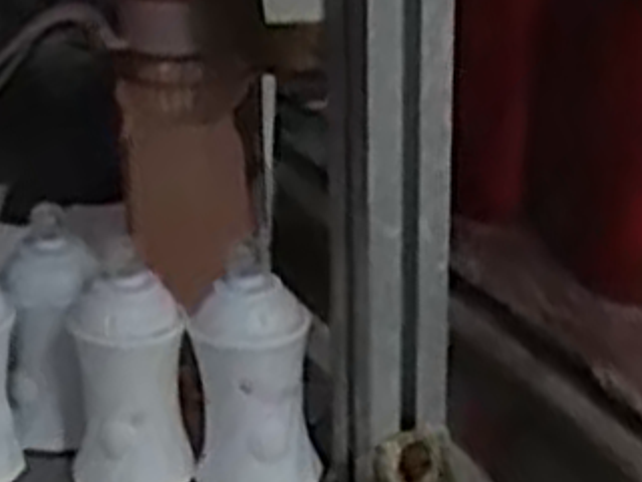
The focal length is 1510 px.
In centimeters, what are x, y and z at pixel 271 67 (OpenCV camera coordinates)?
(-2.5, -8.7, 75.9)

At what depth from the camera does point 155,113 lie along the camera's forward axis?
767 millimetres

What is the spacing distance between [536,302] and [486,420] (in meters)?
0.095

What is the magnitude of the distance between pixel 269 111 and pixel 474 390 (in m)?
0.179

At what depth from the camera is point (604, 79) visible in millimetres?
905

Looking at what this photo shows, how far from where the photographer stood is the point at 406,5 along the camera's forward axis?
618 millimetres

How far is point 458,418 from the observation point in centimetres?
77.4

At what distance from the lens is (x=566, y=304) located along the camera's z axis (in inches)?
32.27

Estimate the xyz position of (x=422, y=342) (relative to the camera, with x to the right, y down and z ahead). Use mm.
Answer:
(46, 46, 679)

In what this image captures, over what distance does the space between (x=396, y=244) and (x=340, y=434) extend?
9.9 centimetres

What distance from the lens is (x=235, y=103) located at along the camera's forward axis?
77.7 cm

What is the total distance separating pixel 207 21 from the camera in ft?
2.409

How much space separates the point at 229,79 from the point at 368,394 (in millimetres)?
182

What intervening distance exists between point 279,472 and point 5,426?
13.5 centimetres

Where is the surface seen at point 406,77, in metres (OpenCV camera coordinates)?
(0.035, -0.068, 0.629)

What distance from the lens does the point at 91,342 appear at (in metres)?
0.694

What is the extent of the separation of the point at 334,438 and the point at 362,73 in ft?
0.579

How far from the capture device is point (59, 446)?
2.446ft
